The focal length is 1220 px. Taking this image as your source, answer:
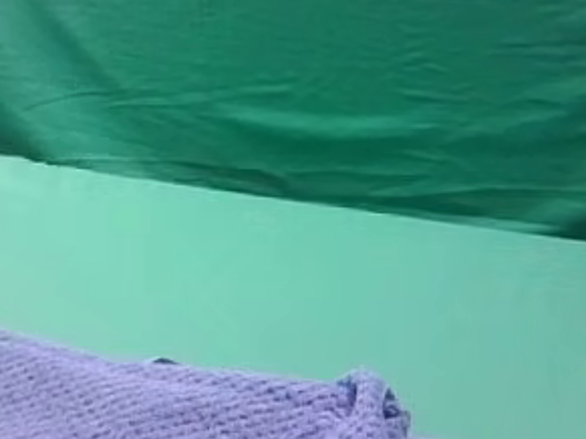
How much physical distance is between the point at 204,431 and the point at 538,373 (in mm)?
219

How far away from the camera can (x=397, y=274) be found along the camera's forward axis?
85.9 centimetres

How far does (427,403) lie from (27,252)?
0.358 meters

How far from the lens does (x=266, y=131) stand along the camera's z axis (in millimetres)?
1033

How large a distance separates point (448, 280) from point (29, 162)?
440 mm

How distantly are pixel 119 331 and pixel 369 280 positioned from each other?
17.8 centimetres

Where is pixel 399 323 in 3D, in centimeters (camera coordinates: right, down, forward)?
(6.9, 6.7, 79.1)

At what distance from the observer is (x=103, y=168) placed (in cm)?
113.2

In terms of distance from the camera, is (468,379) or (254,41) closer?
(468,379)

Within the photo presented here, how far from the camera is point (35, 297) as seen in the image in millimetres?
845

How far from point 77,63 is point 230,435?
22.18 inches

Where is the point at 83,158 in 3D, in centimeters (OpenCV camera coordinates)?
(-19.6, -5.8, 113.9)

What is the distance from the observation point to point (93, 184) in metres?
1.028

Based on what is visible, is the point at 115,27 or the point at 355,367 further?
the point at 115,27

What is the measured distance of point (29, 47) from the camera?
1110 millimetres

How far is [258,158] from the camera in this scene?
105.0 centimetres

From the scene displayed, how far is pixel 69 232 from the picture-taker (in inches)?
37.11

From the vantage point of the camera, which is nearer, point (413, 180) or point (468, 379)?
point (468, 379)

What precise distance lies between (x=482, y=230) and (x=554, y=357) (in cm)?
19.2

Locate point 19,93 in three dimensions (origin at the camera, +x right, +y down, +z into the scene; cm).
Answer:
(-25.5, -11.7, 113.8)

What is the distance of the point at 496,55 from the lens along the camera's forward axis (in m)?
0.909
